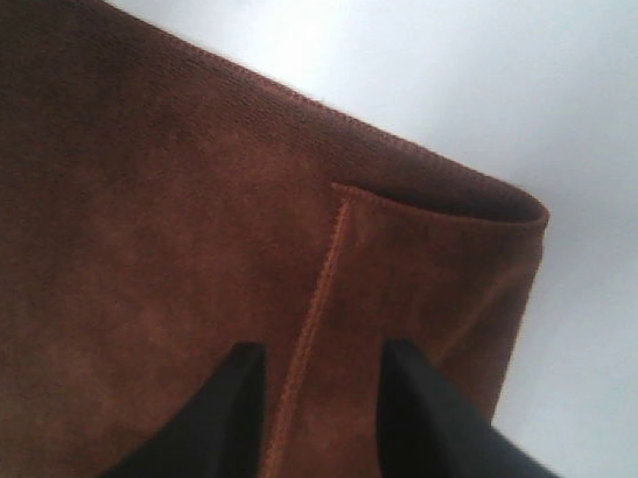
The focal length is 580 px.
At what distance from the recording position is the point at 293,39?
184 millimetres

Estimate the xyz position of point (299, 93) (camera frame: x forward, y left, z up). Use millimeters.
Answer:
(183, 6, 46)

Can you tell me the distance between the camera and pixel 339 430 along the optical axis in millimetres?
182

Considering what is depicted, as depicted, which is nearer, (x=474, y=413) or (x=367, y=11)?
(x=474, y=413)

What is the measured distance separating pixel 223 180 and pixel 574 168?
10.9cm

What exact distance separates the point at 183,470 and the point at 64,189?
13.7cm

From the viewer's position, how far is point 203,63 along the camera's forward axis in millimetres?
182

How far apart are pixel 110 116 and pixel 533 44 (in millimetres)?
134

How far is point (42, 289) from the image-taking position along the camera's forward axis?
0.188 metres

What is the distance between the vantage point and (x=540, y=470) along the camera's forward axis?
7.4 centimetres

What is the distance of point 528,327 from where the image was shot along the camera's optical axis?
0.183 metres

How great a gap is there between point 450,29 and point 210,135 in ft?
0.269

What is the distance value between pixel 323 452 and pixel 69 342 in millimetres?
88

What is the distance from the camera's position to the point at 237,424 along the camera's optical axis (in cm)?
8.9

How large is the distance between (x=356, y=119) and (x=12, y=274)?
0.393 feet

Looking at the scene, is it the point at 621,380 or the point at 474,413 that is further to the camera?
the point at 621,380

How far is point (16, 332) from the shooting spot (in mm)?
188

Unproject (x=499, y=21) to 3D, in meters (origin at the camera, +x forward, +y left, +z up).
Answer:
(0.181, -0.056, 0.067)

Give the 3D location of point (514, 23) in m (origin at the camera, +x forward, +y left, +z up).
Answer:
(0.181, -0.060, 0.066)

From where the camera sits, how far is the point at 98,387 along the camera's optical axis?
187 millimetres
